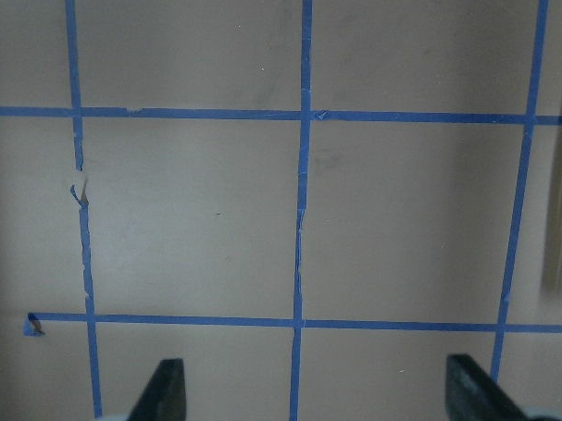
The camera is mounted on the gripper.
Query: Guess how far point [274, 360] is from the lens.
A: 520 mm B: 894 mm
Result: A
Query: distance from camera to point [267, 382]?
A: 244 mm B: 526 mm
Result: B
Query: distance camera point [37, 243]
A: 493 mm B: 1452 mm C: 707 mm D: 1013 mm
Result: A
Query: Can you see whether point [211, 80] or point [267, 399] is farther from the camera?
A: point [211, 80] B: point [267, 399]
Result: B
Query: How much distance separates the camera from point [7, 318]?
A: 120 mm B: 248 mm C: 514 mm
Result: C
